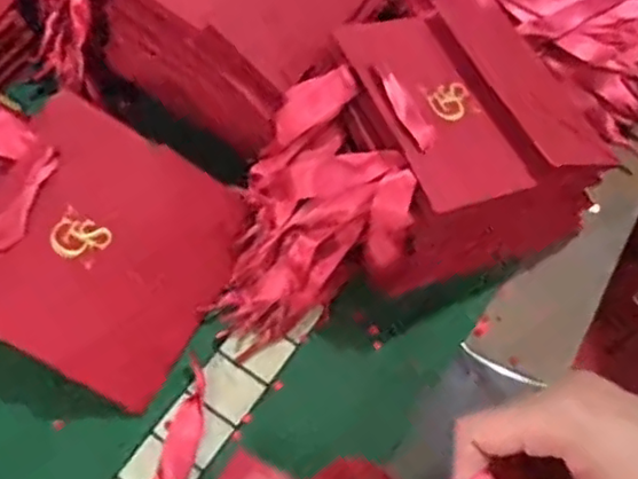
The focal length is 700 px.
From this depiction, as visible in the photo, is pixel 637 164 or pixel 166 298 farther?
pixel 637 164

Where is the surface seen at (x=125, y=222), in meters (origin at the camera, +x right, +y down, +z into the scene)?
(-0.118, -0.010, 0.431)

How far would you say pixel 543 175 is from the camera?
1.276 feet

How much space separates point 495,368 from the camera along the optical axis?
431 millimetres

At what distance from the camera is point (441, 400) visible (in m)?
0.427

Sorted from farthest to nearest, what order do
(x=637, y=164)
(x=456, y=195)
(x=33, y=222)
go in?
(x=637, y=164) → (x=33, y=222) → (x=456, y=195)

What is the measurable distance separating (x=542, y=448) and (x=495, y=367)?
141mm

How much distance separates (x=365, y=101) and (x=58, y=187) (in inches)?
7.38

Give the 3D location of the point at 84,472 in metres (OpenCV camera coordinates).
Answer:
(-0.138, 0.137, 0.412)

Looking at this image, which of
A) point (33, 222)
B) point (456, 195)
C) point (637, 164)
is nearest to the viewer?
point (456, 195)

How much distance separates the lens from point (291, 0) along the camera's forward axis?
47.1 cm

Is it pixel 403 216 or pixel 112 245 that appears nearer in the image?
pixel 403 216

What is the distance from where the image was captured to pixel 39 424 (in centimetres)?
42.5

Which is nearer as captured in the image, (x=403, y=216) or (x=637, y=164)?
(x=403, y=216)

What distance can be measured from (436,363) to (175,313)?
165mm

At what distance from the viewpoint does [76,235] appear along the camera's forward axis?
1.365ft

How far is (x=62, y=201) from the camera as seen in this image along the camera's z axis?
41.7cm

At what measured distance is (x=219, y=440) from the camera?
41.2cm

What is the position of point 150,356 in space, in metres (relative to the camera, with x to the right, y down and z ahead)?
(-0.101, 0.071, 0.421)

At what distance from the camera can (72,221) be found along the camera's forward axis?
41.7 centimetres

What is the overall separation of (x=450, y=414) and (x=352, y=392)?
6.2 centimetres

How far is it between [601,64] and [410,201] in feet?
0.722

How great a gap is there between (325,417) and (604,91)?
295 millimetres
